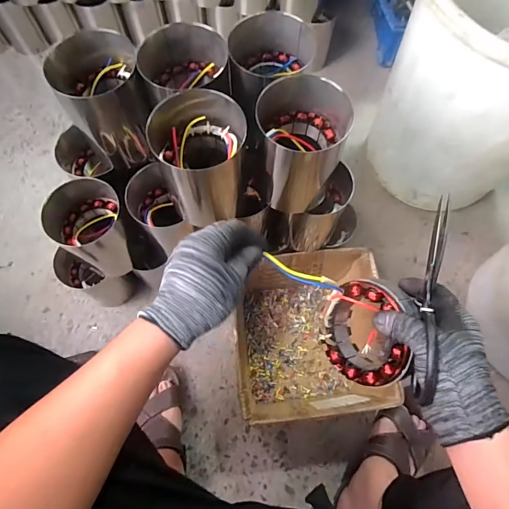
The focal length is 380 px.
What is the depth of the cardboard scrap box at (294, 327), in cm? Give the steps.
Endpoints: (318, 250), (318, 419)
Physical size ≈ 34.6 cm
Size in pixels = 419 - 250 = 169 px
Depth = focal length · physical size / size in pixels = 380 · 34.6 / 169 = 77.8 cm
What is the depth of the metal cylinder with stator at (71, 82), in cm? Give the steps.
Endpoints: (69, 36), (146, 162)
Physical size ≈ 22.7 cm
Size in pixels = √((146 - 69)² + (162 - 36)²) = 148 px
Depth = focal length · physical size / size in pixels = 380 · 22.7 / 148 = 58.3 cm
